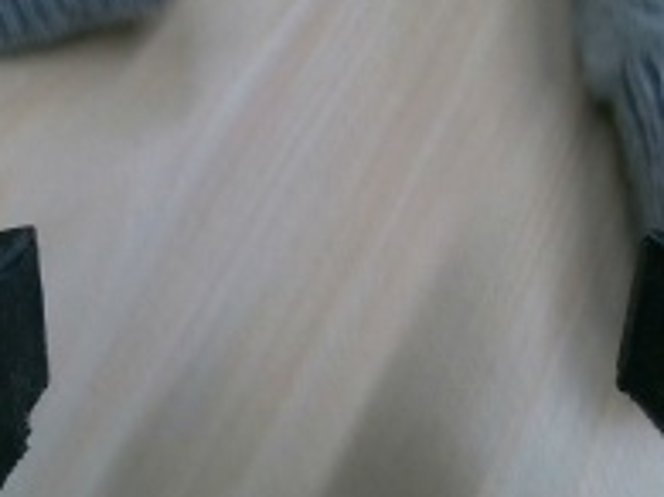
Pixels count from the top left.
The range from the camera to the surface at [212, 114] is 16 cm.
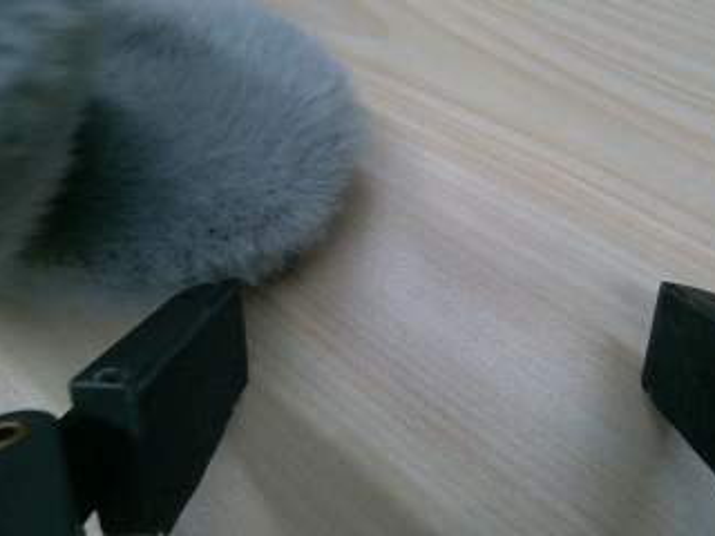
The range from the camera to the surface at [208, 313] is 8 cm.
